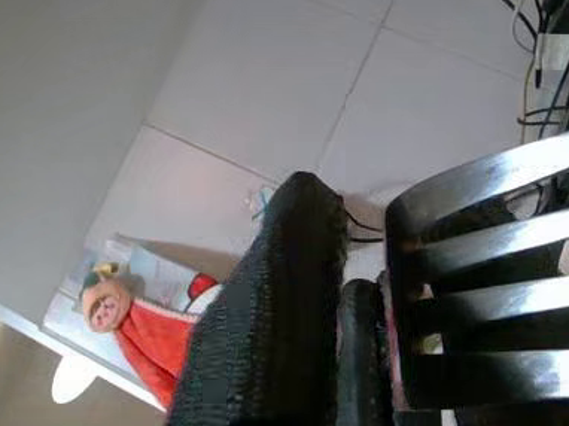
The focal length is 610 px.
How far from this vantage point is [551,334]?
0.203 feet

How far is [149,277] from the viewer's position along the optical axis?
908 mm

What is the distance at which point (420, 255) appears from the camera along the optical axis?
74 mm

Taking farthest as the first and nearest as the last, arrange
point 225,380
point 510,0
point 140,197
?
point 140,197 > point 510,0 > point 225,380

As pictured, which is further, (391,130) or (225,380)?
(391,130)

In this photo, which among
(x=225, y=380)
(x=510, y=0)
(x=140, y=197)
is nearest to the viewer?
(x=225, y=380)

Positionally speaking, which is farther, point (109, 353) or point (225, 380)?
point (109, 353)

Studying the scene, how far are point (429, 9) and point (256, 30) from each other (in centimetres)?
26.6

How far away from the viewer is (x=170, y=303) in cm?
87.6

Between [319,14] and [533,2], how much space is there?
0.314 meters

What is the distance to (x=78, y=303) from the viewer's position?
966 mm

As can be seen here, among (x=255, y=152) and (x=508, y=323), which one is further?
(x=255, y=152)

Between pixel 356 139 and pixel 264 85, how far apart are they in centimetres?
16.7

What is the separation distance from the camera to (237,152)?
0.910m

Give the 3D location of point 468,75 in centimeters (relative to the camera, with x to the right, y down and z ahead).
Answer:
(26.4, -19.7, 82.0)

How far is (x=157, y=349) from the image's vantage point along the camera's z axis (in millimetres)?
872

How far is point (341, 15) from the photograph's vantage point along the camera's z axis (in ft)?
2.886

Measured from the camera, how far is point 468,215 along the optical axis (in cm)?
7.5

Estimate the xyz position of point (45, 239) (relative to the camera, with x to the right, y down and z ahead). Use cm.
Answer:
(-37.1, 3.8, 98.5)

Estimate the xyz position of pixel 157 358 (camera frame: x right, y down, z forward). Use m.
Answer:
(-0.174, 0.200, 0.877)

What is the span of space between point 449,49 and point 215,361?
84.2 cm

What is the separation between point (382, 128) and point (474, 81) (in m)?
0.148

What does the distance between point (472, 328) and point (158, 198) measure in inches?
35.39
